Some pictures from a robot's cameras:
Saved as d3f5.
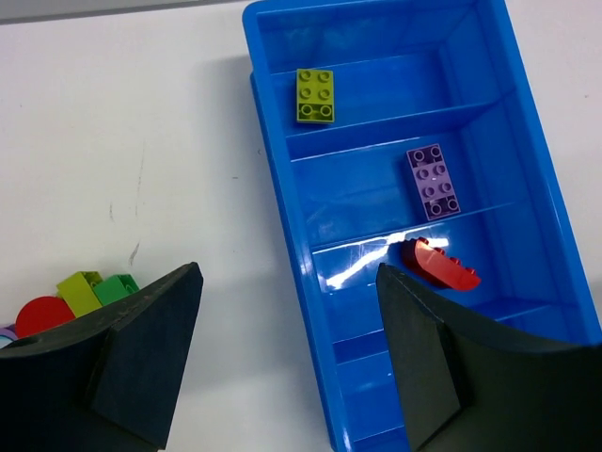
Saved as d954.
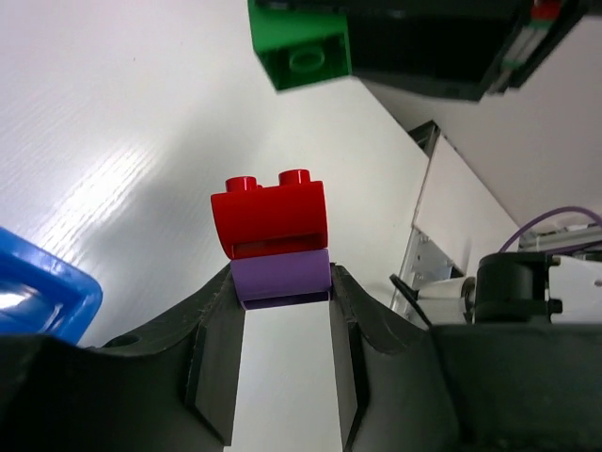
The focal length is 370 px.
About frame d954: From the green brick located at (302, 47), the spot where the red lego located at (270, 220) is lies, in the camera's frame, 1 cm left, 6 cm down and 1 cm back.
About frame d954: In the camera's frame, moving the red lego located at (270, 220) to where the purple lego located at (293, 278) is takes 1 cm right, 2 cm down and 1 cm forward.
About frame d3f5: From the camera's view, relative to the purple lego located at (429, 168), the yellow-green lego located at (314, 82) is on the left.
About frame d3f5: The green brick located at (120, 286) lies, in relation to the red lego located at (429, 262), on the left side of it in the image.
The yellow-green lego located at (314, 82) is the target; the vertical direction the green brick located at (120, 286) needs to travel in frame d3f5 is up.
